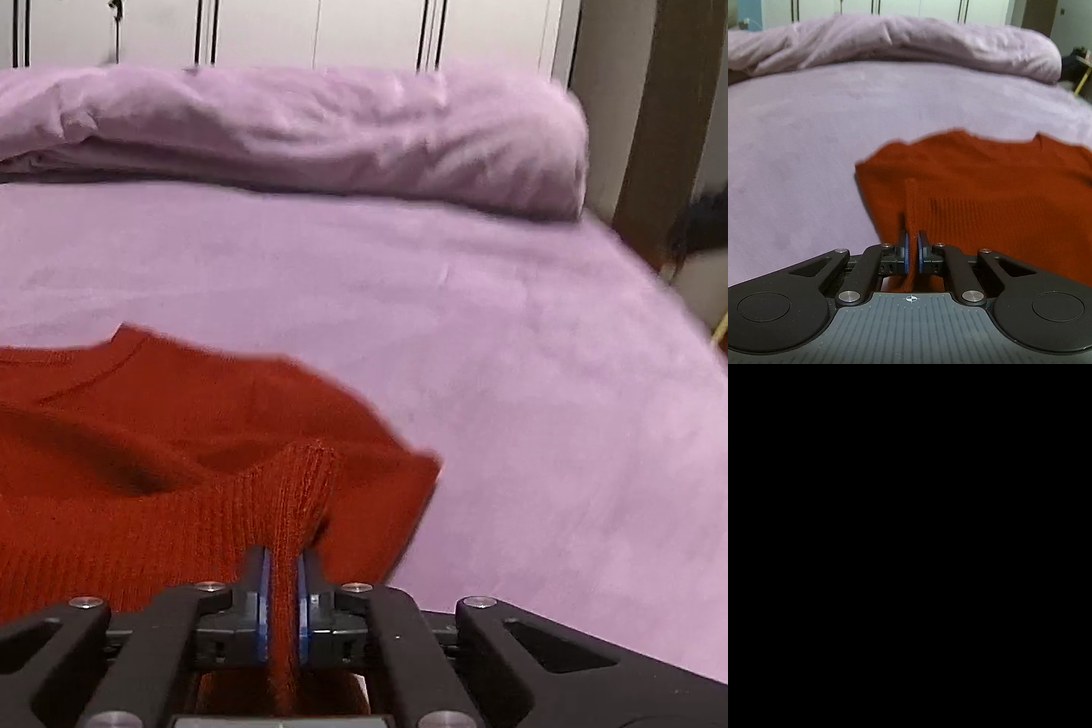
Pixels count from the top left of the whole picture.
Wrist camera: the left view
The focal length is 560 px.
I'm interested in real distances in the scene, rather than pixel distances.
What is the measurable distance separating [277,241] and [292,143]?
0.763 ft

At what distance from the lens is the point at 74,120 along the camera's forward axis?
0.676 metres

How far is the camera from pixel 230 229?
1.826 feet

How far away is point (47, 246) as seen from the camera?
0.483 m

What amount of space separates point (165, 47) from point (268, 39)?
384 millimetres

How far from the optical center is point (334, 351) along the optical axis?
0.361 m

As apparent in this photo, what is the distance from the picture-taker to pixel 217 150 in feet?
2.276

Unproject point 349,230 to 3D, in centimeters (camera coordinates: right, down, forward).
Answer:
(-1.3, -14.2, 59.1)

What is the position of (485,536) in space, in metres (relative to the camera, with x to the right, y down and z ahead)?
(0.056, 0.075, 0.241)

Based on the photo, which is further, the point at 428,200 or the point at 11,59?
the point at 11,59

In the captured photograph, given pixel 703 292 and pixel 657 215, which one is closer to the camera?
pixel 703 292

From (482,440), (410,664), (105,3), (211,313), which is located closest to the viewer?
(410,664)

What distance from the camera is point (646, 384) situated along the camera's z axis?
386 mm

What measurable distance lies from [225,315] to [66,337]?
113 mm

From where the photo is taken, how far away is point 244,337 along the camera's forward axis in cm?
36.3

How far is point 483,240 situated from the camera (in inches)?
24.55

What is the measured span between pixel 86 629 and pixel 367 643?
4.6cm
